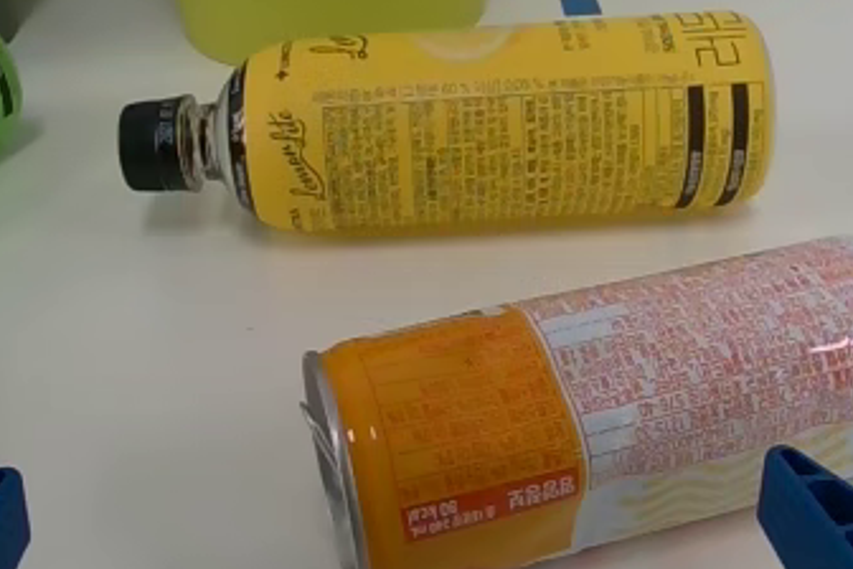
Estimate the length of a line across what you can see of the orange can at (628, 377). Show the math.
Actual size ≈ 5.2 cm
Edge pixels: (606, 286), (667, 530)
Size in the image = √((667 − 606)² + (530 − 286)²) = 252 px
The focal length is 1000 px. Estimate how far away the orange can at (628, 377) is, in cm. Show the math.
Depth = focal length × actual size ÷ size in the image = 1000 × 5.2 ÷ 252 = 20.6 cm
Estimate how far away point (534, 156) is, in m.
0.303
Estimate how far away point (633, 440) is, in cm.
19.0
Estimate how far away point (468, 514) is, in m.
0.185
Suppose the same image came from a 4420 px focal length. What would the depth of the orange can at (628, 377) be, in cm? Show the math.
Depth = focal length × actual size ÷ size in the image = 4420 × 5.2 ÷ 252 = 91.2 cm
